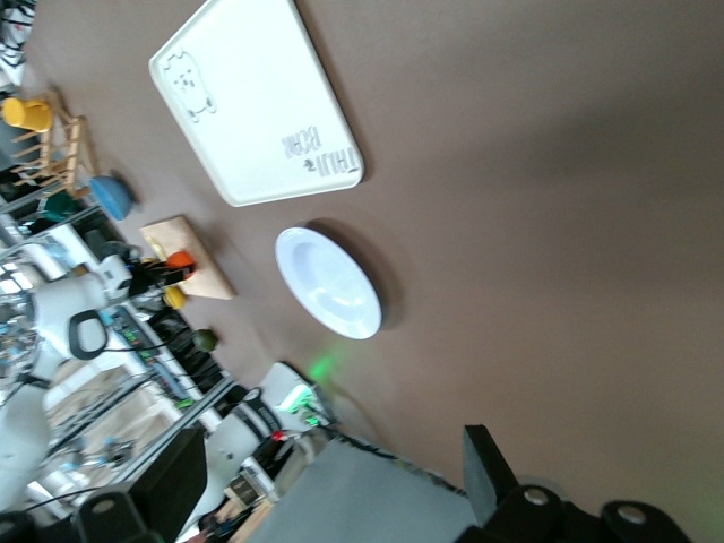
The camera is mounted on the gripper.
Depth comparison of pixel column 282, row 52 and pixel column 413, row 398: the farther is pixel column 413, row 398.
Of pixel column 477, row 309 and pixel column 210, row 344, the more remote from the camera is pixel column 210, row 344.
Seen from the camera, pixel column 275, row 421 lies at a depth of 111.5 centimetres.
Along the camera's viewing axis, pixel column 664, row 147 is 32.0 centimetres out.
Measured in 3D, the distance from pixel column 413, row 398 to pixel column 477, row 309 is 32.8 centimetres.
